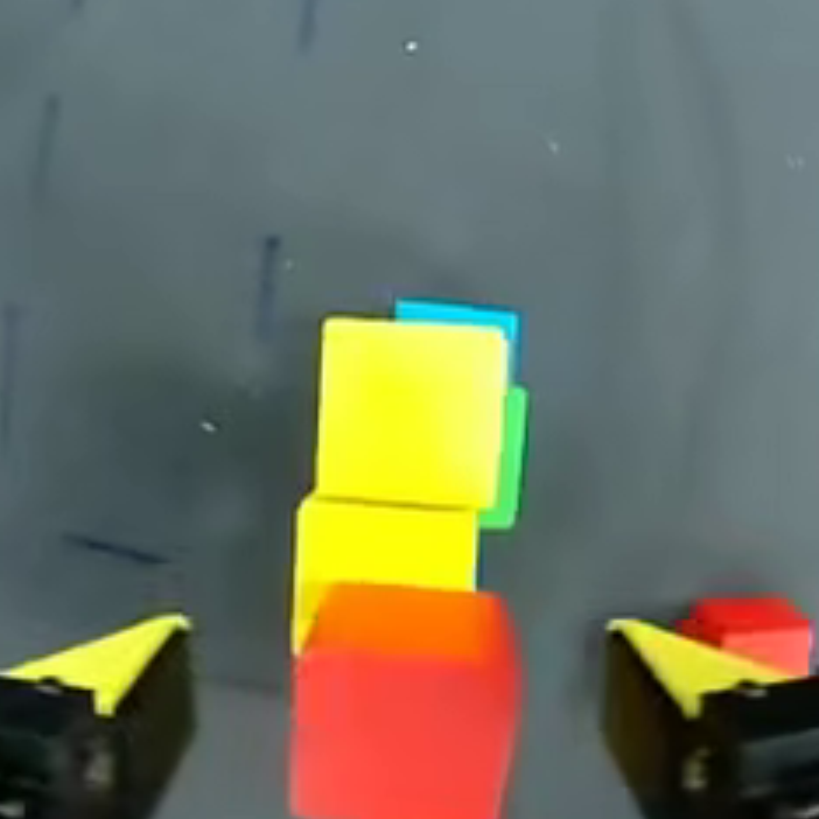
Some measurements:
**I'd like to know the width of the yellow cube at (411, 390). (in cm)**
Around 3.1 cm, I'd say.

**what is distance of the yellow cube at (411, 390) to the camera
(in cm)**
The yellow cube at (411, 390) sits about 12.4 cm away.

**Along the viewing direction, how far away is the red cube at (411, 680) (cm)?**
9.2 cm from the camera.

